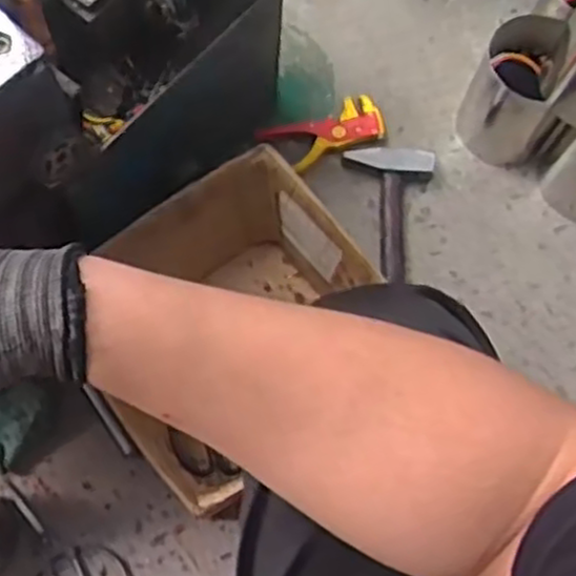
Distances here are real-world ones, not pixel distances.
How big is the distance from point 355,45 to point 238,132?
0.247 m

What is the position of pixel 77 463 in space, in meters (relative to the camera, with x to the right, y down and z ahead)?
(-0.248, 0.204, 0.929)

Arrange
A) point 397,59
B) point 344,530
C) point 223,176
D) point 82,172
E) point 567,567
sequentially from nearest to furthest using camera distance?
point 567,567 < point 344,530 < point 82,172 < point 223,176 < point 397,59

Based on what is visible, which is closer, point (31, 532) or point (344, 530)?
point (344, 530)

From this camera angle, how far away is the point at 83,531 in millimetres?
900

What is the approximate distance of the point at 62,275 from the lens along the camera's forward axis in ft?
1.081

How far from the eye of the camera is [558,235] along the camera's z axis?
3.436ft

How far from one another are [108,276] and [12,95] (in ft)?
0.958

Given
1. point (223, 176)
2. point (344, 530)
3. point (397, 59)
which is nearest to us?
point (344, 530)

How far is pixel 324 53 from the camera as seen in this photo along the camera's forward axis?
3.613 feet

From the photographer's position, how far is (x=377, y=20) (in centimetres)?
113.7

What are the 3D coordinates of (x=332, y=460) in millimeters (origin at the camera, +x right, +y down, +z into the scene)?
(19, 76, 357)

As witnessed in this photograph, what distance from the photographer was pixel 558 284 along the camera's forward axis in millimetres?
1035

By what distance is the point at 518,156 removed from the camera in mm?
1047

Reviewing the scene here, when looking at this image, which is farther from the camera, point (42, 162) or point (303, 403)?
point (42, 162)

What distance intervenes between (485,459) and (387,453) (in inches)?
1.63

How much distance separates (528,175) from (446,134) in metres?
0.124

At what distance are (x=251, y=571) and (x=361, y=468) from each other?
0.632ft

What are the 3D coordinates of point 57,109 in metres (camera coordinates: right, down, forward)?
(-0.188, -0.145, 0.621)

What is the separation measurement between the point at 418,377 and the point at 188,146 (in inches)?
22.84

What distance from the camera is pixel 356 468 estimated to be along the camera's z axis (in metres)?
0.355

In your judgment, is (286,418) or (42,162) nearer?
(286,418)

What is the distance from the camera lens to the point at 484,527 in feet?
1.176
